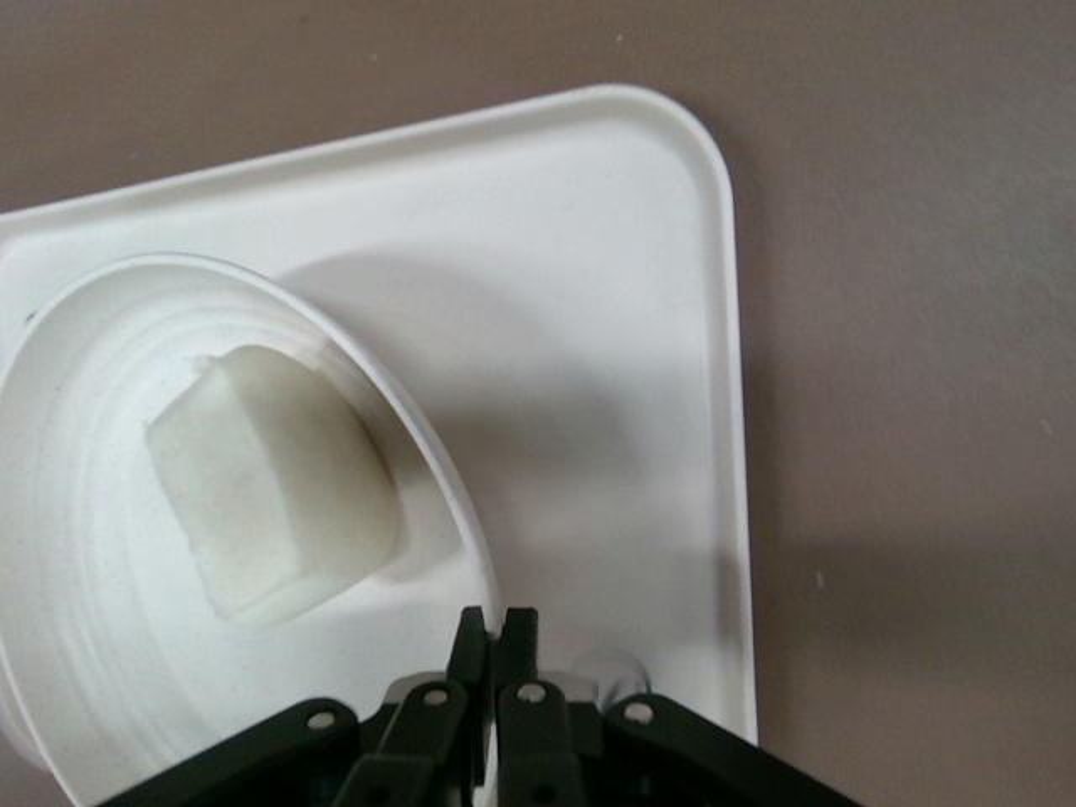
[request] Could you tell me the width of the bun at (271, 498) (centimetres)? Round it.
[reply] 6
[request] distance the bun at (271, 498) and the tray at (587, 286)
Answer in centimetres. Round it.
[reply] 10
